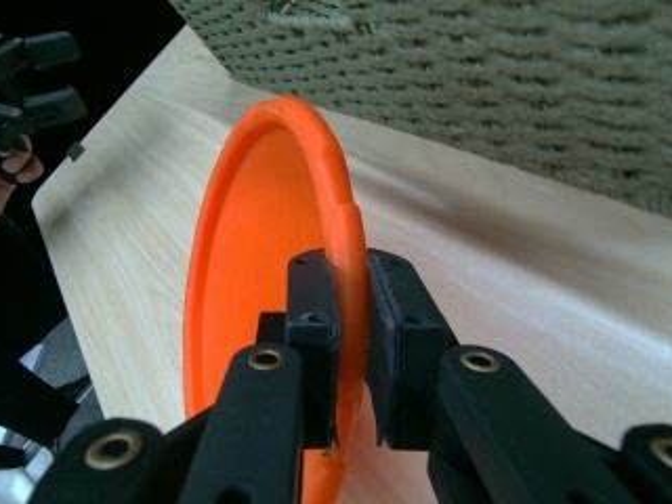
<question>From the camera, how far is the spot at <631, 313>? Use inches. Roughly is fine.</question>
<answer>7 in</answer>
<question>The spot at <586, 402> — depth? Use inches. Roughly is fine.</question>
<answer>6 in</answer>
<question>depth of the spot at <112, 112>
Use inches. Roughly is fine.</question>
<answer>22 in</answer>
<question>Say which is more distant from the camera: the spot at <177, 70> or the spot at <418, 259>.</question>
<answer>The spot at <177, 70></answer>
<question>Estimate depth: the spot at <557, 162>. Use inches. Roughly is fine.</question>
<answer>8 in</answer>
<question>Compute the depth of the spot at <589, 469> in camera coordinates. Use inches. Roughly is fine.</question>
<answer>2 in</answer>
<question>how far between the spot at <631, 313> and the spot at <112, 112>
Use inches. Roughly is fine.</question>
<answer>23 in</answer>
